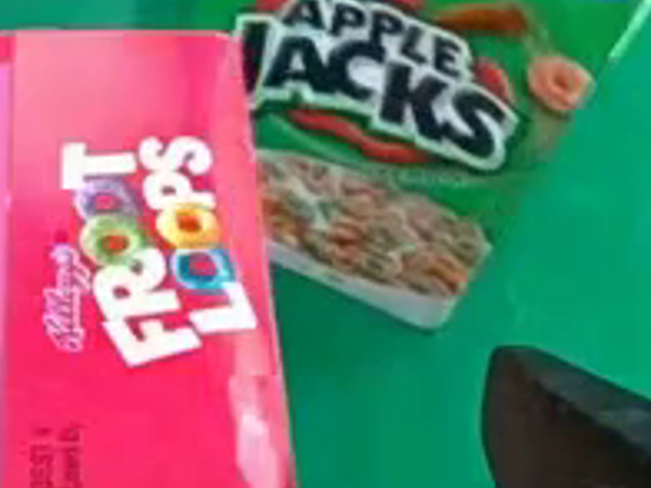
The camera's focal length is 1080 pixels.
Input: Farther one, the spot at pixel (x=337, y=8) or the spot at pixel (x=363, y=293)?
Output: That's the spot at pixel (x=363, y=293).
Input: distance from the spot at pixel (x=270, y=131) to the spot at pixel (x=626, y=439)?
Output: ~0.145 m
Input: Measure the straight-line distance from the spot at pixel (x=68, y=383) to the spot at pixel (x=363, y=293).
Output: ~0.159 m
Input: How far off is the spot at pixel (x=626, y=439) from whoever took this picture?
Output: Looks like 0.090 m.
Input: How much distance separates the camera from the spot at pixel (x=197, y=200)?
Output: 0.117 m or so.
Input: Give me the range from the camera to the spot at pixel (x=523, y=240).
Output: Approximately 0.283 m.
